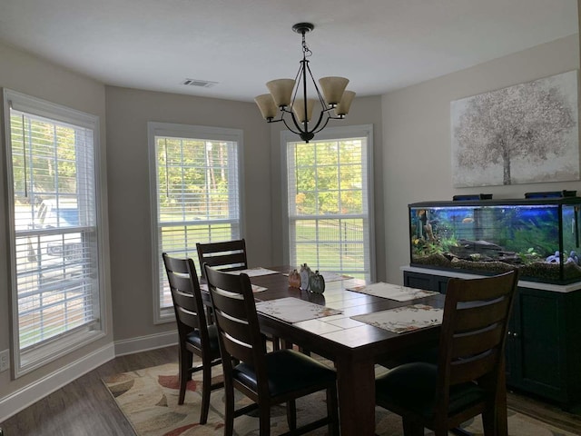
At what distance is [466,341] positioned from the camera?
5.88 ft

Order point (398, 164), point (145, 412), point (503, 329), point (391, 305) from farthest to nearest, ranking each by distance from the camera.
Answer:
1. point (398, 164)
2. point (145, 412)
3. point (391, 305)
4. point (503, 329)

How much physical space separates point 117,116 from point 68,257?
4.49 ft

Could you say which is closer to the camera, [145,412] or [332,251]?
[145,412]

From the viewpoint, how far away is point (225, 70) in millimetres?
3723

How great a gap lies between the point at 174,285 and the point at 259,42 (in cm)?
174

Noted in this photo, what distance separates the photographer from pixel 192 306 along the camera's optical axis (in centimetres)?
279

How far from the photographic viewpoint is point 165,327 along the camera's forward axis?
4434 millimetres

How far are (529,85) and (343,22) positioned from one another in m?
1.59

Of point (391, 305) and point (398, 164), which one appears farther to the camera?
point (398, 164)

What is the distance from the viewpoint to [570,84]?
3.13 m

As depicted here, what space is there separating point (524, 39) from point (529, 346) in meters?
2.11

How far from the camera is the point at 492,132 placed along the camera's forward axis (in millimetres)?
3641

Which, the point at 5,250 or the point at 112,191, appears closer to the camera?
the point at 5,250

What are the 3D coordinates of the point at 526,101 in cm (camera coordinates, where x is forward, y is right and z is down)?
(339, 177, -88)

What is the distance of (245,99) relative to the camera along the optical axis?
4727 millimetres

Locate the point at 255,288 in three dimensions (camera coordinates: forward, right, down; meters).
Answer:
(2.93, -0.23, 0.46)

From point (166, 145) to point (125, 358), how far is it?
6.64ft

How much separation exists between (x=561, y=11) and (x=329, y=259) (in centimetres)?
302

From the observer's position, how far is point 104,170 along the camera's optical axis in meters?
4.05

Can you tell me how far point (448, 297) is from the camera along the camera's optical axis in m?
1.71

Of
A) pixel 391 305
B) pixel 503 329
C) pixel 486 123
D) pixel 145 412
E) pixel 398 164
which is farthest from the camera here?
pixel 398 164

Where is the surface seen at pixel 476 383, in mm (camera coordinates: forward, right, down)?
(2170, 893, 797)
